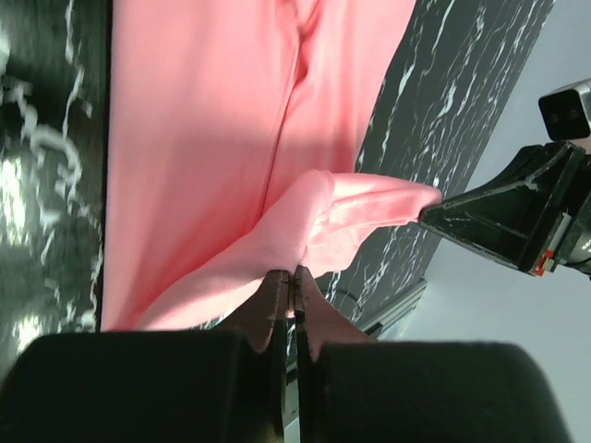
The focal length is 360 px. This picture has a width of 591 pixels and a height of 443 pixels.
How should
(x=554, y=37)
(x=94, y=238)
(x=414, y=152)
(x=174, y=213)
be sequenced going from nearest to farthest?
(x=94, y=238) → (x=174, y=213) → (x=414, y=152) → (x=554, y=37)

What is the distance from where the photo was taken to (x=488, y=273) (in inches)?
28.36

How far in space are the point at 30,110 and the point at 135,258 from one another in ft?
0.294

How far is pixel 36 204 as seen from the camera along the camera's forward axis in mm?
157

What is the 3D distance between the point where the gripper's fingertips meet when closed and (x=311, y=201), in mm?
51

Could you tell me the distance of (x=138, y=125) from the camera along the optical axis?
16.2 centimetres

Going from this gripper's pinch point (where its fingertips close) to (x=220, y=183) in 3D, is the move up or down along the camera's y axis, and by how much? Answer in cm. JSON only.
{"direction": "up", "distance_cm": 4.5}

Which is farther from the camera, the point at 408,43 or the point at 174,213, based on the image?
the point at 408,43

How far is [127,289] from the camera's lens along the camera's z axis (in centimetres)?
20.7

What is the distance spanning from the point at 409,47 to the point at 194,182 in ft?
0.755

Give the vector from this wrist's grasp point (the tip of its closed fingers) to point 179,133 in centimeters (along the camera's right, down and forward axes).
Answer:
(-5.7, -6.5, 3.1)

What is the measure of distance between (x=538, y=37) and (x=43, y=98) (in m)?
0.733

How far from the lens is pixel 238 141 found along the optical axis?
21.0 cm

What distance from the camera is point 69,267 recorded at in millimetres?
181

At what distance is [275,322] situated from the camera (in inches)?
3.36

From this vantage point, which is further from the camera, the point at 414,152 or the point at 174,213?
the point at 414,152

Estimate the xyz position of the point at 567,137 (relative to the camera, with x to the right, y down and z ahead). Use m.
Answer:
(0.223, -0.073, 0.294)

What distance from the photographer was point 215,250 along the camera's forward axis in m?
0.242

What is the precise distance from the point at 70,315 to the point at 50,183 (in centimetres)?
8.0

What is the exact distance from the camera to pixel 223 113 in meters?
0.191

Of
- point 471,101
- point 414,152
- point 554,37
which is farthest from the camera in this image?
point 554,37

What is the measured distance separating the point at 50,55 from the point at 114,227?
8.0 centimetres

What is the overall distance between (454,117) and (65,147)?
0.451 metres

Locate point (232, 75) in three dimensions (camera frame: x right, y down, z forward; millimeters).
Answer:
(-33, -77, 184)

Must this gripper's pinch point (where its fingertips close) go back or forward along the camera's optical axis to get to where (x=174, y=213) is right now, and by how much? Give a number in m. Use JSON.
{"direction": "forward", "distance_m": 0.056}

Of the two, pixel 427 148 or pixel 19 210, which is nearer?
pixel 19 210

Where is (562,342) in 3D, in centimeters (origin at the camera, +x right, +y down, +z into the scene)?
(48.6, 21.6, 65.0)
